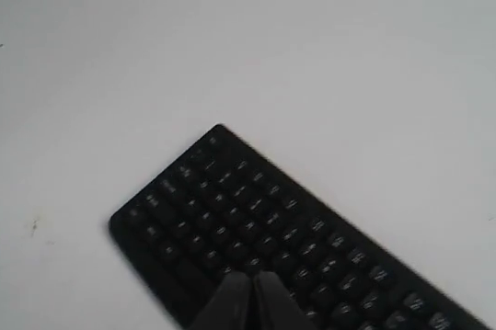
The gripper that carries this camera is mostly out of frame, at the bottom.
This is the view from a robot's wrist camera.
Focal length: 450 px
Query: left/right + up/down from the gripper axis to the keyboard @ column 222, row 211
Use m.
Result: 0.017 metres left / 0.062 metres down
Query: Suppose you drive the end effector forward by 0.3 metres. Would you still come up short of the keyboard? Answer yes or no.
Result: no
